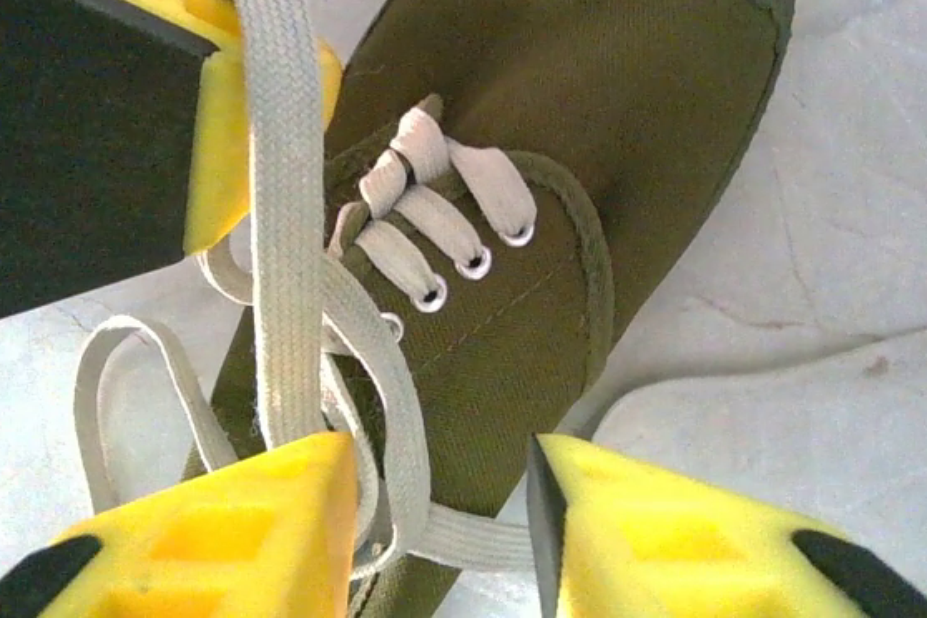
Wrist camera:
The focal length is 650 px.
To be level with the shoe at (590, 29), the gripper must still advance 8.9 centimetres.
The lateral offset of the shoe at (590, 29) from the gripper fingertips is 3.5 centimetres right.
